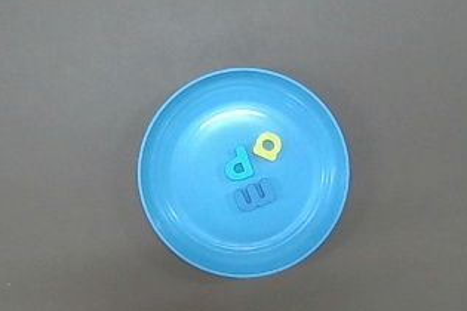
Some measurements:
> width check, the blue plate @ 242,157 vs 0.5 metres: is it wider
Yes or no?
No.
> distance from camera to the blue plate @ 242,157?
The depth of the blue plate @ 242,157 is 0.549 metres.
